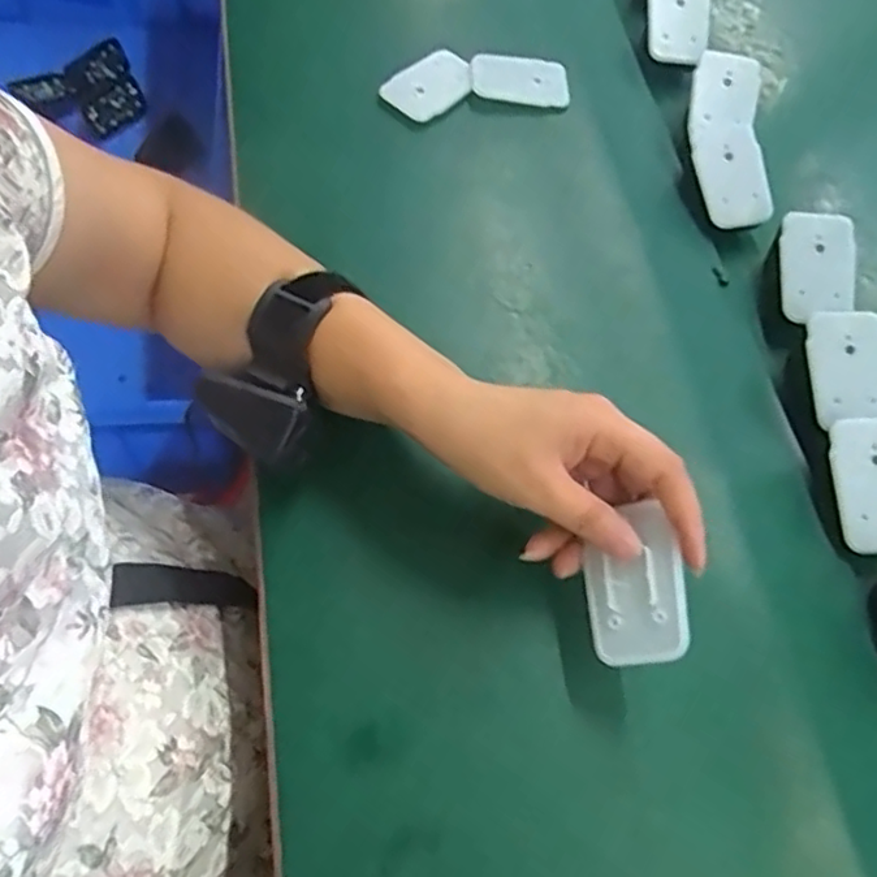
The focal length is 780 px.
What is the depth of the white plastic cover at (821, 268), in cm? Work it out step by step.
Edges: (801, 212), (801, 325)
Actual size: about 6.9 cm
Size in pixels = 325 - 212 = 113 px
Distance from the camera = focal length * actual size / size in pixels = 780 * 6.9 / 113 = 47.6 cm
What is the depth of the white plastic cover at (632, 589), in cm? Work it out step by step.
Edges: (626, 504), (646, 664)
Actual size: about 7.1 cm
Size in pixels = sqrt((646 - 626)^2 + (664 - 504)^2) = 161 px
Distance from the camera = focal length * actual size / size in pixels = 780 * 7.1 / 161 = 34.4 cm
